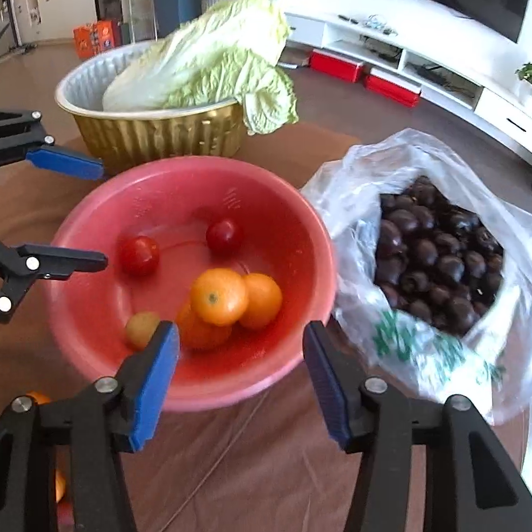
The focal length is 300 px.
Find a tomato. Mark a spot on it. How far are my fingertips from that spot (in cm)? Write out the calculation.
Where the fingertips would meet: at (241, 334), depth ≈ 12.9 cm
Tomato: at (139, 255), depth ≈ 22.5 cm
Forward = object depth - fingertip depth = 22.5 - 12.9 = 9.6 cm
Right of the fingertips ≈ -7.9 cm
Down from the fingertips ≈ -3.4 cm
Total distance = √(forward² + right² + down²) = √(9.6² + (-7.9)² + (-3.4)²) = 12.9 cm
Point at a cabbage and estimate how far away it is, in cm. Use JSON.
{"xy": [223, 55], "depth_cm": 21.0}
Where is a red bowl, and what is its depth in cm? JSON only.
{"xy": [169, 200], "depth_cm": 25.3}
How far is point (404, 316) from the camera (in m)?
0.164
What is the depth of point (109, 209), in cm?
22.5
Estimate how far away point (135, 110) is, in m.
0.255
